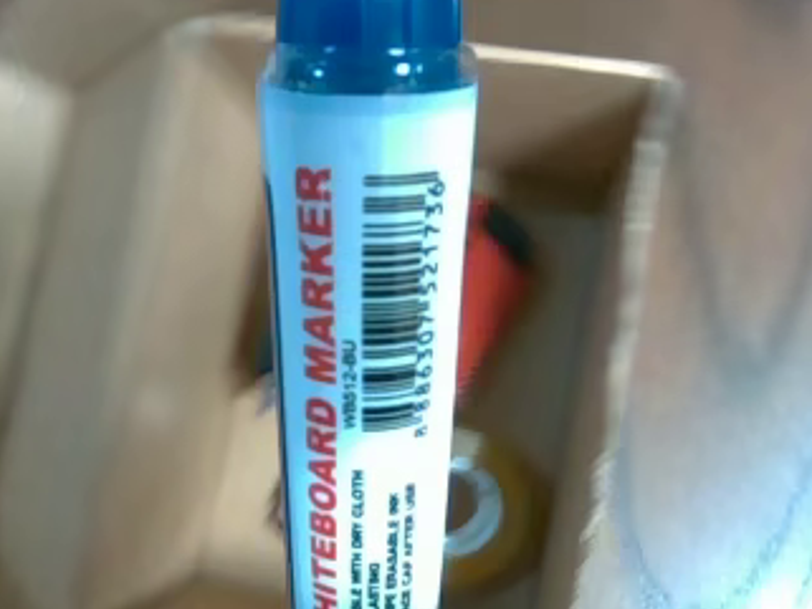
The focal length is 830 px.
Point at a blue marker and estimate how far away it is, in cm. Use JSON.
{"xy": [368, 89], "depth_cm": 5.8}
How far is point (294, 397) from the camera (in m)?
0.070
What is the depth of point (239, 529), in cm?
33.3
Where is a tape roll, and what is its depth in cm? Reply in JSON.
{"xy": [497, 494], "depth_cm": 30.9}
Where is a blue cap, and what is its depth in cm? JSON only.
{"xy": [373, 6], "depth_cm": 5.8}
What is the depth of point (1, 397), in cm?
35.4
